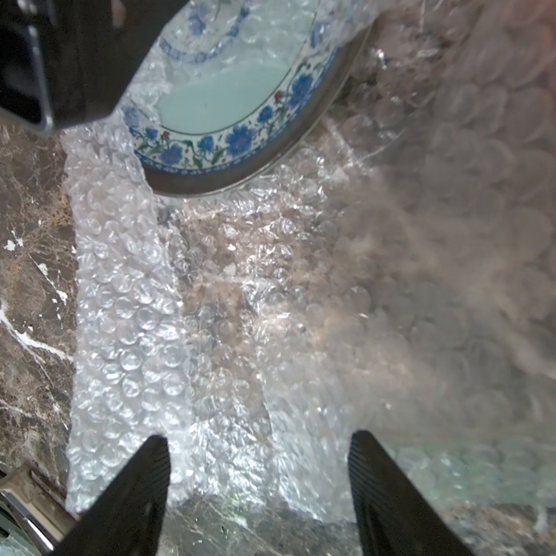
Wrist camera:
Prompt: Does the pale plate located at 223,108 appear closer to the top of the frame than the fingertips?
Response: yes

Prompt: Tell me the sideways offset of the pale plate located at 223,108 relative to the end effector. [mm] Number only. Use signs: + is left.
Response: +15

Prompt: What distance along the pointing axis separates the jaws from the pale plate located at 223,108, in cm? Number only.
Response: 8.3

